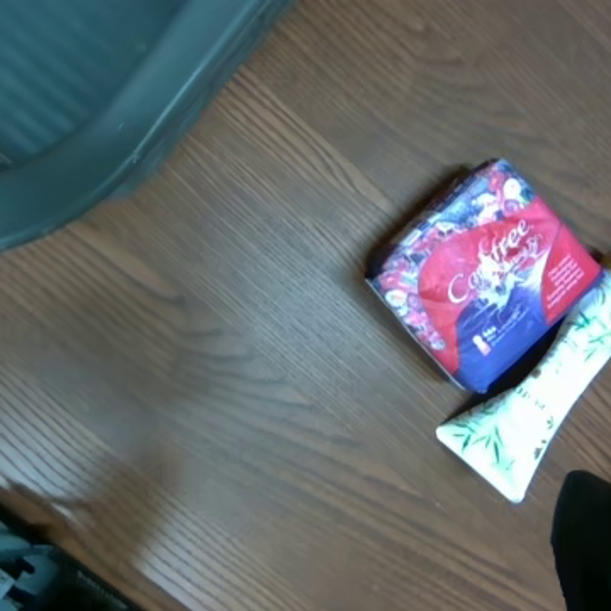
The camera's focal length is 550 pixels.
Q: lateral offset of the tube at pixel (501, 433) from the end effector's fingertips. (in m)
Right 0.178 m
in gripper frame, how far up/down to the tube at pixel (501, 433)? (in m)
Down 0.188 m
